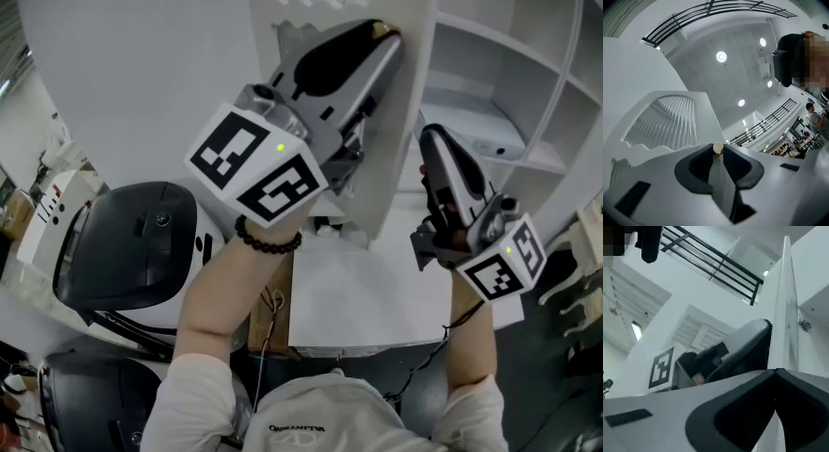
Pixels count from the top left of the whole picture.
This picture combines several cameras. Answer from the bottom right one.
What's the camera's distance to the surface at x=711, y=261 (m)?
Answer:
About 2.099 meters
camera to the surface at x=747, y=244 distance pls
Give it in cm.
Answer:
About 300.6 centimeters
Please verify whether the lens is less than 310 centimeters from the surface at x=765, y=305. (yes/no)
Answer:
Yes
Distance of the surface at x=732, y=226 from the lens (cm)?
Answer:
About 273.4 centimeters
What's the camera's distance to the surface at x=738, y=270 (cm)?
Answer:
About 247.8 centimeters
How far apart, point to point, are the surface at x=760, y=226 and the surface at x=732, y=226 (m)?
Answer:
About 1.350 meters
